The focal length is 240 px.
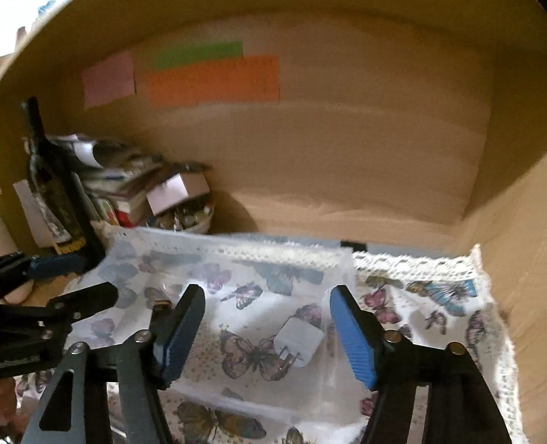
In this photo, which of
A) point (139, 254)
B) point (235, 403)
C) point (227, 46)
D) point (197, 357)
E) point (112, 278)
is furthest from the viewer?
point (139, 254)

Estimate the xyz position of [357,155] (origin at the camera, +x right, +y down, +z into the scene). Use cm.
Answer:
(11.7, -9.2, 30.5)

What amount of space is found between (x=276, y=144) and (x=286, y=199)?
0.09m

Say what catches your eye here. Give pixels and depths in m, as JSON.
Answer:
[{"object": "white plug", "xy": [299, 342], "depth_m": 0.183}, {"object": "butterfly-print cloth", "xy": [437, 296], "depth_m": 0.248}, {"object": "wooden shelf", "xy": [368, 162], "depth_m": 0.306}]

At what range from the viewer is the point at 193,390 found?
0.17 m

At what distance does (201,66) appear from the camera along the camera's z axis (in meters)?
0.27

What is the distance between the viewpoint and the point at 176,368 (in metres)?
0.07

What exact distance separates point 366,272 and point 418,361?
0.813 ft

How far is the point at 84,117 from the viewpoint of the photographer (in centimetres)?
33.1

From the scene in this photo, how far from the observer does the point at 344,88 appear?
0.26 metres

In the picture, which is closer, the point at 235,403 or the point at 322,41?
the point at 235,403

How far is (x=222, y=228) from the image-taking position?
16.32 inches

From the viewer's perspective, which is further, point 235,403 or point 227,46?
point 227,46

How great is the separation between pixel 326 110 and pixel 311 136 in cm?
4.3

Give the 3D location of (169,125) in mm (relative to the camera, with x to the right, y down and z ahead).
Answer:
(-163, -155, 328)

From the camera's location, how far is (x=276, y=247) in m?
0.32

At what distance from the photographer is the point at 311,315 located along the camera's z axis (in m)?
0.25

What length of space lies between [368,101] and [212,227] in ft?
1.07
